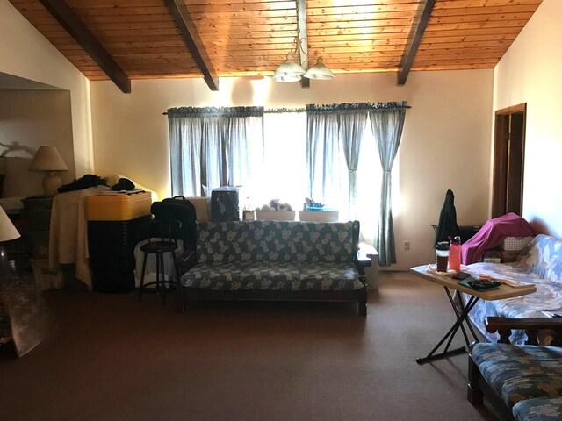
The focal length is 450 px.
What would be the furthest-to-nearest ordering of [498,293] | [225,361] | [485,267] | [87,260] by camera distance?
[87,260], [485,267], [225,361], [498,293]

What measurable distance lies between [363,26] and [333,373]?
3497mm

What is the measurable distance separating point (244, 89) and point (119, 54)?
1.51 m

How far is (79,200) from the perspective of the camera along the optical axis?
4984 millimetres

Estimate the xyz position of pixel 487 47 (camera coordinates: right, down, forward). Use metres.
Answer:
(2.30, -1.81, 5.00)

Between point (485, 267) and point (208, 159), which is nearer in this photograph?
point (485, 267)

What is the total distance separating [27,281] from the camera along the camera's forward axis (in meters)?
3.64

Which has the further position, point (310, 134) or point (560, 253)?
point (310, 134)

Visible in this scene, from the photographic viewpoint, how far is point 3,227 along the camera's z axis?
10.6ft

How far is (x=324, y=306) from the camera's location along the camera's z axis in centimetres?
439

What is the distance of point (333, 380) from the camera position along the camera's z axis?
2.95 meters

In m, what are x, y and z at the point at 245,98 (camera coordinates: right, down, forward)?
(-0.45, -1.41, 5.68)

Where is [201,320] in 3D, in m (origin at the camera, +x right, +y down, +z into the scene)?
(-0.72, 1.00, 4.08)

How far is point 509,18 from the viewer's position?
453 centimetres

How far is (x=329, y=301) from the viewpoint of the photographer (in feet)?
13.7

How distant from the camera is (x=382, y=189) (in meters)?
5.51

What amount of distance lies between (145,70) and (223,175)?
1.61 meters

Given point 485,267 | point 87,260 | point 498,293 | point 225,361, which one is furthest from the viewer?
point 87,260

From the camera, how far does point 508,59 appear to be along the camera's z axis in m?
4.98

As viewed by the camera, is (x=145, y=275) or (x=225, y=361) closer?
(x=225, y=361)

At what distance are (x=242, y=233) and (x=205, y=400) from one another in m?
2.23

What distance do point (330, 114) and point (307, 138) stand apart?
40cm

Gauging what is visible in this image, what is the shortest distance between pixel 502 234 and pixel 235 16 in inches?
134
